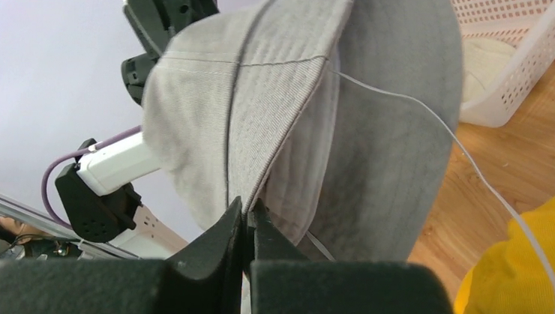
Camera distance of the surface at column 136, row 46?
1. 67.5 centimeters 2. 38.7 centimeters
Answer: 1. 67.5 centimeters
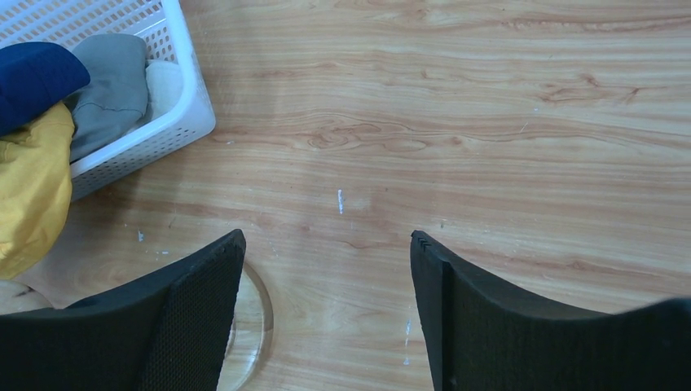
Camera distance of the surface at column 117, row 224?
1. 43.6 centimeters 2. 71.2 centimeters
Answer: 1. 43.6 centimeters
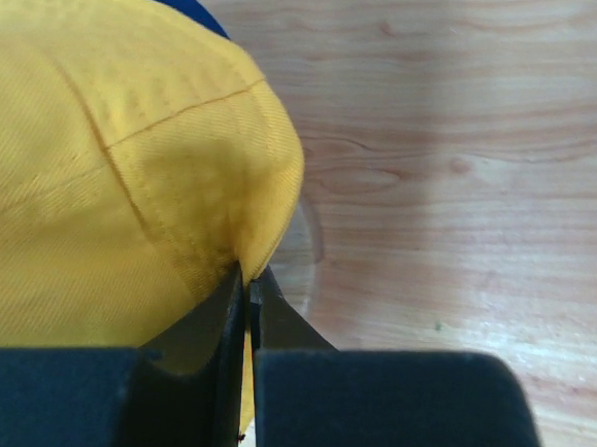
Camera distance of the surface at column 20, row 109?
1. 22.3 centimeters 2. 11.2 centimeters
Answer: 2. 11.2 centimeters
